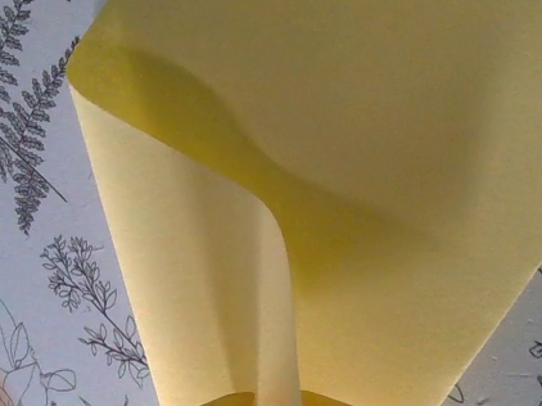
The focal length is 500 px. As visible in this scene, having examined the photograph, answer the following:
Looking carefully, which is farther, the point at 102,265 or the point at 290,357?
the point at 102,265

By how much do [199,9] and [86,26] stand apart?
0.040 m

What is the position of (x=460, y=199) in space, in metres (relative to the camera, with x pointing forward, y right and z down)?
(0.073, 0.028, 0.000)

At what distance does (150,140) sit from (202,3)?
2.5 centimetres

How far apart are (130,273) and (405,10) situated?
0.074 m

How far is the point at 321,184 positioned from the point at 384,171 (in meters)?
0.010

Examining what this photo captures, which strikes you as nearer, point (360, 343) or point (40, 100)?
point (360, 343)

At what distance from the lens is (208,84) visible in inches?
3.42

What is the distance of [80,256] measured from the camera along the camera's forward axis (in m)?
0.119

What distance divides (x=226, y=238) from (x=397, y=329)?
3.2 centimetres

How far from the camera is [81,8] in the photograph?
0.372ft

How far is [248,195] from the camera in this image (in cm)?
8.5

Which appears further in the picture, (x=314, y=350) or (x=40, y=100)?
(x=40, y=100)

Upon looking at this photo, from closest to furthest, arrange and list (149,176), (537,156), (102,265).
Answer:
(537,156) < (149,176) < (102,265)

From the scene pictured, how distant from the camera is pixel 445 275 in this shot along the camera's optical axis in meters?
0.077

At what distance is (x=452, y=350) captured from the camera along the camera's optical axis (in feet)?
0.268

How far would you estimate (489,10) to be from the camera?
0.070 m

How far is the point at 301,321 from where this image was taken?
85 mm

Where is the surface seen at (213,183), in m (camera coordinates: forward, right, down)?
(0.087, -0.010, -0.003)

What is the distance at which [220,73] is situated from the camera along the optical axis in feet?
0.281

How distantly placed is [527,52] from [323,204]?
3.6 cm

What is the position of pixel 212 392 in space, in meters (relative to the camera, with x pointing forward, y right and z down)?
(0.093, -0.011, 0.036)

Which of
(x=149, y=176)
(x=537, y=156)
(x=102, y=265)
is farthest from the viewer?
(x=102, y=265)
